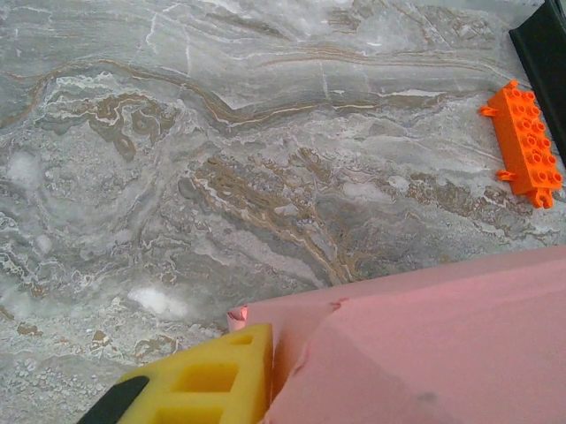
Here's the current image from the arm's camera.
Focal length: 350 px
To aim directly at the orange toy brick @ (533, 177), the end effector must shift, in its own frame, down.
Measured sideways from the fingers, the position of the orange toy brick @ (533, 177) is 20 cm to the right.
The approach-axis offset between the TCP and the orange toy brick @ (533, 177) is 20 cm.
